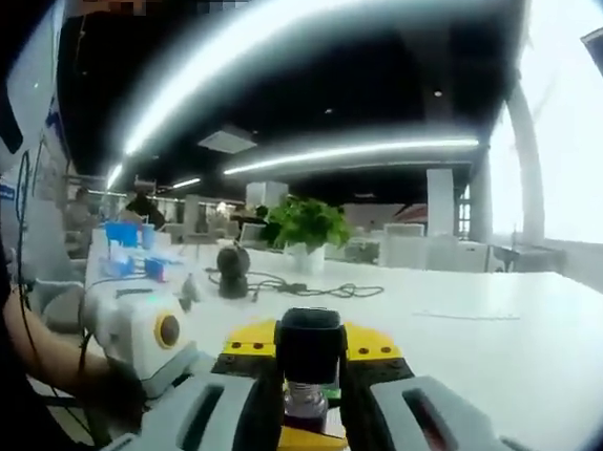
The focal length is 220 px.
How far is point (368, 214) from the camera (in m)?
4.84
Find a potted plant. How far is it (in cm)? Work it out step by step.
Location: (308, 226)
Edge pixels: (288, 248), (331, 207)
Size in the image = √((331 − 288)² + (248 − 207)²) = 59 px
Real size ≈ 24.5 cm
Depth = focal length × real size ÷ size in the image = 220 × 24.5 ÷ 59 = 91.4 cm
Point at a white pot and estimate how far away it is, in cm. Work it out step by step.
Location: (306, 263)
Edge pixels: (293, 259), (324, 259)
Size in the image = 324 − 293 = 31 px
Real size ≈ 13.1 cm
Depth = focal length × real size ÷ size in the image = 220 × 13.1 ÷ 31 = 93.0 cm
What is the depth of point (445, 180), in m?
4.08
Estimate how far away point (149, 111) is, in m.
2.37
